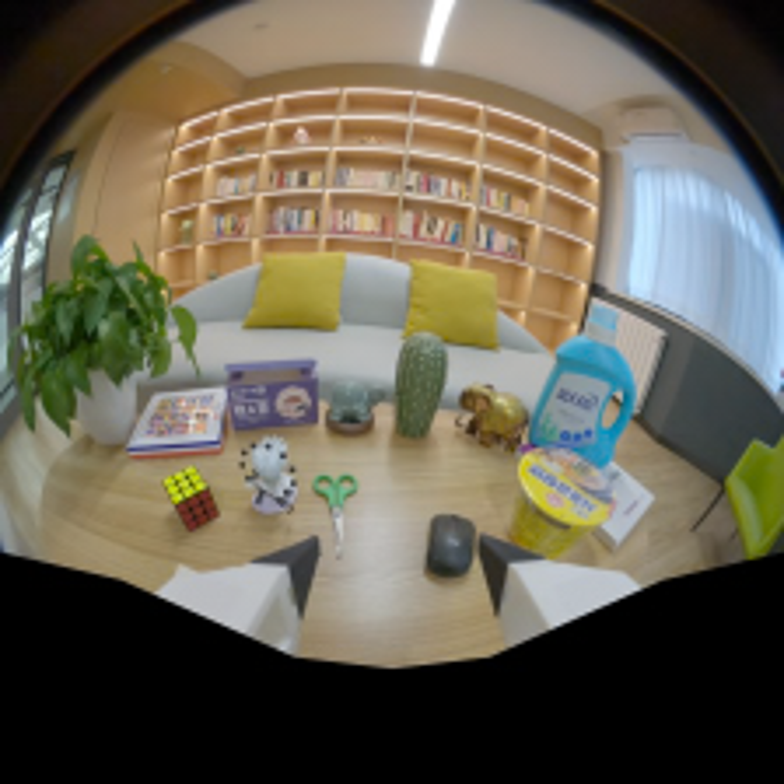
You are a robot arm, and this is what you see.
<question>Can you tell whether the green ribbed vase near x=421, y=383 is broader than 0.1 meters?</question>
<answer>No</answer>
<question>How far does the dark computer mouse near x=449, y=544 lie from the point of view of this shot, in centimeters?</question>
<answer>33.0 centimeters</answer>
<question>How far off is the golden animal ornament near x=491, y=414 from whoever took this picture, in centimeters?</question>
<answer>53.5 centimeters</answer>
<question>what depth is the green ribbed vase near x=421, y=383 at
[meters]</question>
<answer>0.502 meters</answer>
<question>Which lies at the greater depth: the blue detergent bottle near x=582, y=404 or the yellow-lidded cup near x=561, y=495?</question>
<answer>The blue detergent bottle</answer>
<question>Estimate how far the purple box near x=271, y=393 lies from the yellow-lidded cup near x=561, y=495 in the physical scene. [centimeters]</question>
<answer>47.6 centimeters</answer>
